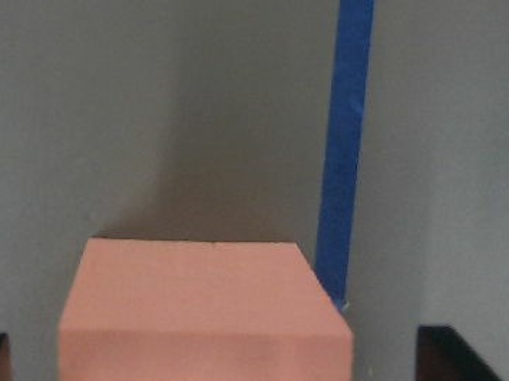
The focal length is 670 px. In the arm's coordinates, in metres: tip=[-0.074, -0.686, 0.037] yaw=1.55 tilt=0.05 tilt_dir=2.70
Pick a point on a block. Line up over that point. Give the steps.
Block: at (195, 343)
Going straight down, the gripper lands at: (208, 344)
Offset right in the image ≈ -0.004 m
Offset up in the image ≈ 0.011 m
Image right, in the arm's axes = (cos(yaw), sin(yaw)) = (cos(1.55), sin(1.55)) = (0.021, 1.000)
Image up, in the arm's axes = (-sin(yaw), cos(yaw)) = (-1.000, 0.021)
Move = offset right · image right + offset up · image up = -0.004 · (0.021, 1.000) + 0.011 · (-1.000, 0.021) = (-0.011, -0.004) m
Goal = tip + move = (-0.074, -0.686) + (-0.011, -0.004) = (-0.085, -0.690) m
Length of the move = √((-0.011)² + (-0.004)²) = 0.012 m
Lined up to begin with (within 0.02 m)? 0.012 < 0.02, so yes
